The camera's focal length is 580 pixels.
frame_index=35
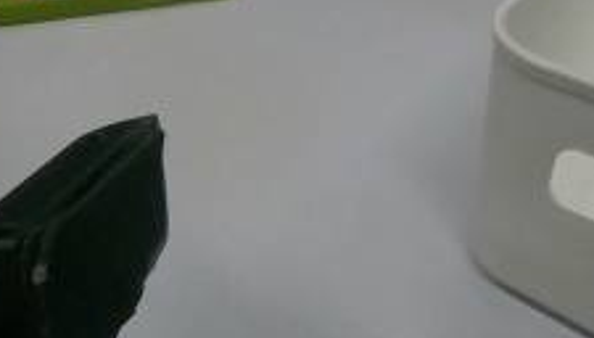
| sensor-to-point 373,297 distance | 19.7cm |
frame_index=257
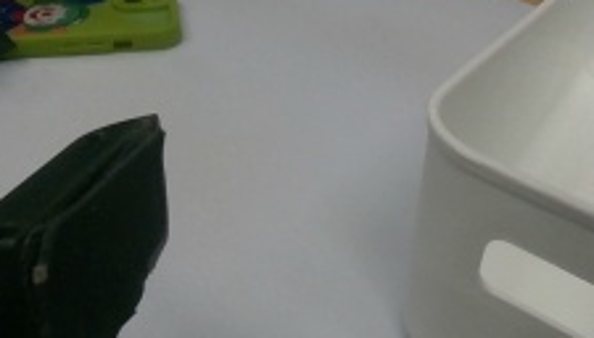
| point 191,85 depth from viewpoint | 32.4cm |
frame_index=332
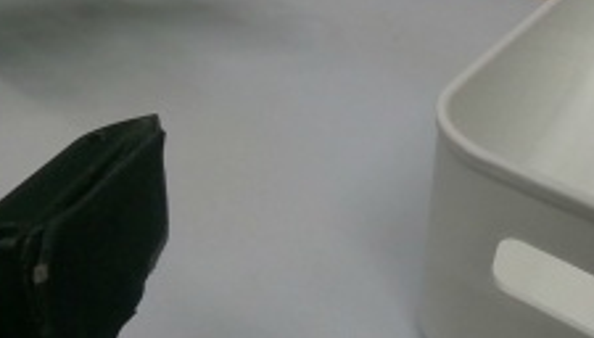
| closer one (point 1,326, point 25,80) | point 1,326 |
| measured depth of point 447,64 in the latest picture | 34.4cm |
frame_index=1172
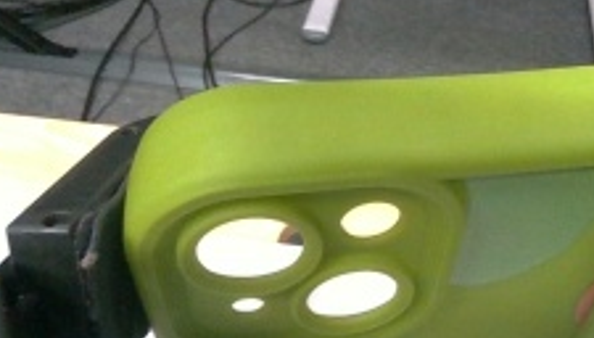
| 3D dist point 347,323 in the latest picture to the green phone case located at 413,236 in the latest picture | 1.8cm |
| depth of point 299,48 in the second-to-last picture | 36.0cm |
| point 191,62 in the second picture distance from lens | 34.2cm |
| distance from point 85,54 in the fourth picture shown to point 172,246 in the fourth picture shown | 153.6cm |
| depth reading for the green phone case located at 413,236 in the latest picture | 7.4cm |
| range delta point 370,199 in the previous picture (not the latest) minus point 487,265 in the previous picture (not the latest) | 10.7cm |
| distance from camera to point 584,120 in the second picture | 30.7cm |
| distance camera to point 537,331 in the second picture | 14.9cm |
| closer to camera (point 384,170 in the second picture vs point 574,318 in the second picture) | point 574,318 in the second picture |
